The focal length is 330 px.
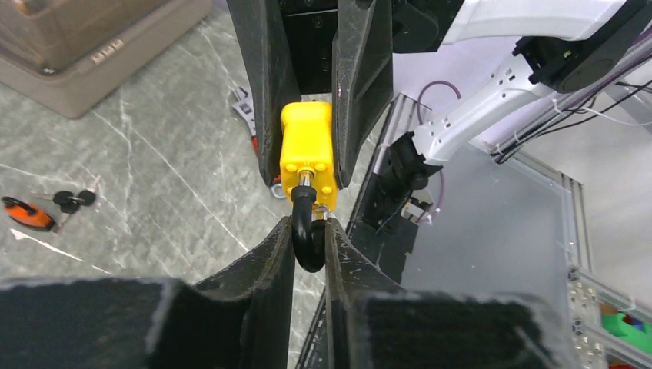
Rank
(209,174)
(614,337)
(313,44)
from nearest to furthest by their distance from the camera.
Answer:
1. (313,44)
2. (209,174)
3. (614,337)

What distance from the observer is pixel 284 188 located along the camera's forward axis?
151 mm

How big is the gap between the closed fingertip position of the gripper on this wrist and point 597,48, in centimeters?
38.4

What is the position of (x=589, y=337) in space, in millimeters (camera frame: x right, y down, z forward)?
(536, 306, 666)

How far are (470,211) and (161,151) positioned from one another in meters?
0.634

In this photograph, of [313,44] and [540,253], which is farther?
[540,253]

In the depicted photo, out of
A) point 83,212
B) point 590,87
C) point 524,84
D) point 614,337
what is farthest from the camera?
point 614,337

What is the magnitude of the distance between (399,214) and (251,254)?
581 millimetres

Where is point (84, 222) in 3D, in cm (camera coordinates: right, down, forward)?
(-34.7, 5.2, 47.2)

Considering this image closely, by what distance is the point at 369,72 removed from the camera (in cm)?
16.4

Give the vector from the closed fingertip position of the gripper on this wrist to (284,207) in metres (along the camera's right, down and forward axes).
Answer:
(-0.065, 0.019, 0.438)

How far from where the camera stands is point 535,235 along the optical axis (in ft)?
2.523

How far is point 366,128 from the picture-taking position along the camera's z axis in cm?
17.1

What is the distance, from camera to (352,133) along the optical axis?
0.153m

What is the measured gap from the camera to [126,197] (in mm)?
507

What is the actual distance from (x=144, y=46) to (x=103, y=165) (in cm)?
22.3

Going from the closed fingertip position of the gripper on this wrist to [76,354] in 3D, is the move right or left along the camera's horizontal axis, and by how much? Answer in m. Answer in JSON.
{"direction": "left", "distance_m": 0.017}

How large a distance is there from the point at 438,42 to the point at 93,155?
526mm

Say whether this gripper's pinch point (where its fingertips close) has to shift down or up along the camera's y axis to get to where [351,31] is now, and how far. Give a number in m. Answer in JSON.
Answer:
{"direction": "up", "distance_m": 0.085}

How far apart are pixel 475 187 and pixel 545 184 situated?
0.823 ft

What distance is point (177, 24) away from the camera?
637 mm

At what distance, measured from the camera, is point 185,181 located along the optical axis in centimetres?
55.1

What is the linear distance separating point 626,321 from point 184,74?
3.549 ft

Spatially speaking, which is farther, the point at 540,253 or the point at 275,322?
the point at 540,253

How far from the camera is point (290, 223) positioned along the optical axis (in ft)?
0.425

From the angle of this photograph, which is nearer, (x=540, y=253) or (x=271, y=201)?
(x=271, y=201)

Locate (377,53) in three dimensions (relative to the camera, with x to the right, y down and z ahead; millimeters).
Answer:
(27, -67, 167)
